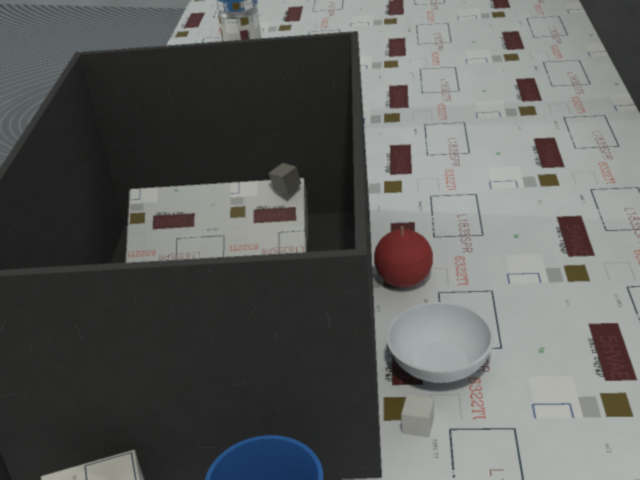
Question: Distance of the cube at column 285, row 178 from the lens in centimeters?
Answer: 89.2 cm from the camera.

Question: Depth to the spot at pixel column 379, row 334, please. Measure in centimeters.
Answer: It's roughly 84.0 cm from the lens.

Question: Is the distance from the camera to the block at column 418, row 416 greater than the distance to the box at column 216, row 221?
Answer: no

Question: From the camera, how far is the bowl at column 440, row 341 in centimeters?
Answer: The camera is 81.7 cm from the bowl at column 440, row 341.

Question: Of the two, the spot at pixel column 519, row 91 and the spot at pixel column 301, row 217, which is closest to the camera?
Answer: It looks like the spot at pixel column 301, row 217 is nearer.

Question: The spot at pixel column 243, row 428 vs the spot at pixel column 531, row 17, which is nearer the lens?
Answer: The nearer one is the spot at pixel column 243, row 428.

